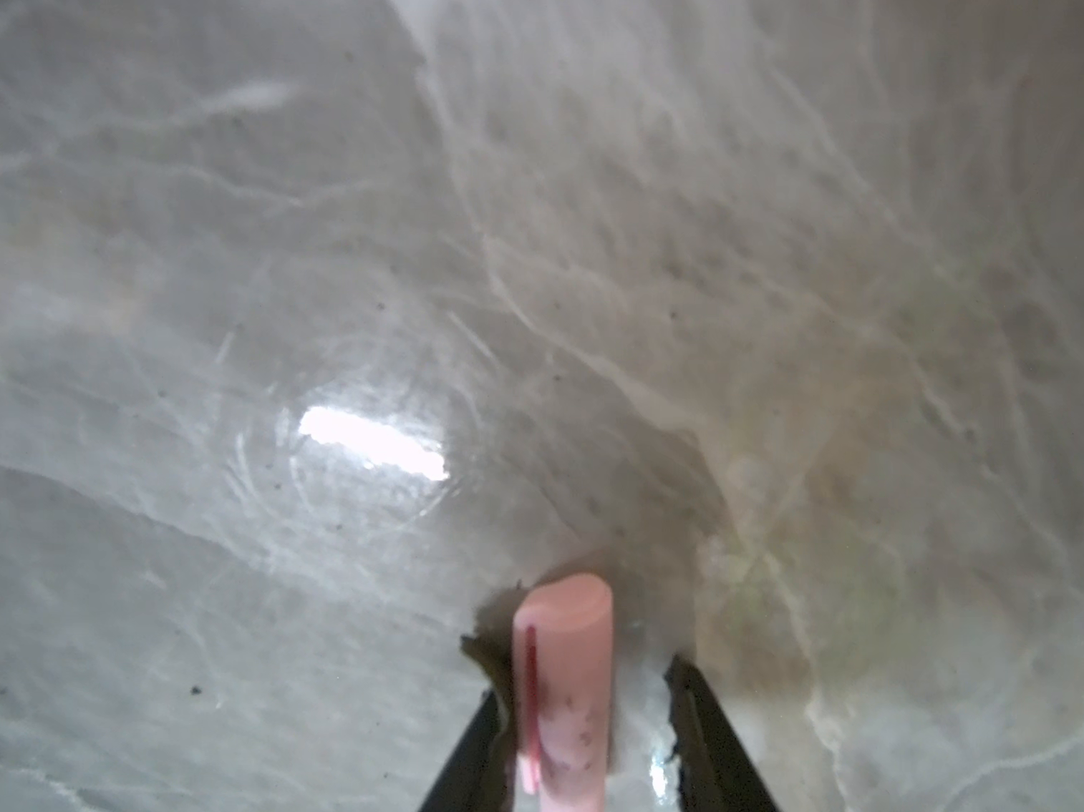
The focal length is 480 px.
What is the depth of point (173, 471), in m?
0.069
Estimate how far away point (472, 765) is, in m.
0.068
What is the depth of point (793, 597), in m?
0.077
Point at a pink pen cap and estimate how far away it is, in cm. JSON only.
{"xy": [561, 624], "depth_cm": 7.3}
